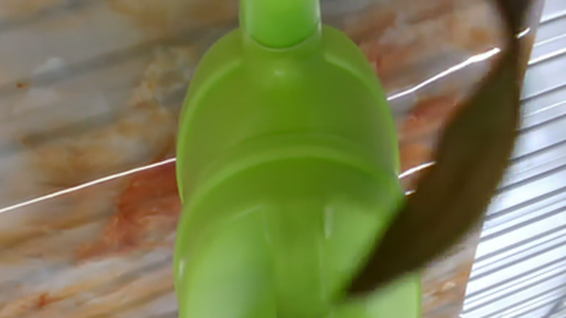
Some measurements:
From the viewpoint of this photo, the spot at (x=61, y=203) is 0.44 m away.
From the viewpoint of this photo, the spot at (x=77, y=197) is 0.44 m away.
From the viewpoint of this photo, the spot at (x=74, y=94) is 0.39 m away.
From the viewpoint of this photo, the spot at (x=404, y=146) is 0.53 m away.
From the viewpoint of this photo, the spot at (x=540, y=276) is 0.83 m away.
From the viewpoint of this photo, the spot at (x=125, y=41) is 0.37 m away.
